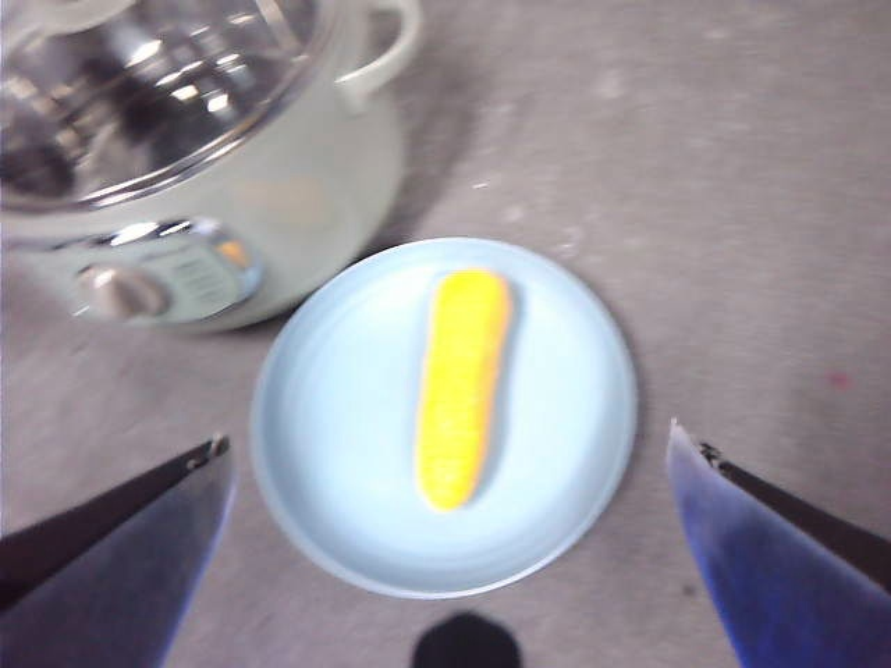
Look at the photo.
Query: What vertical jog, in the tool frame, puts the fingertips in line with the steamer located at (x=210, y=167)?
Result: 39 millimeters up.
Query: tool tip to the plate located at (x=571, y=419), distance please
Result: 206 millimeters.
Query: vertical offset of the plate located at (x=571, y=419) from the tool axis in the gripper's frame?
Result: 90 millimeters down.
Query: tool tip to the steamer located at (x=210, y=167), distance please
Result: 214 millimeters.
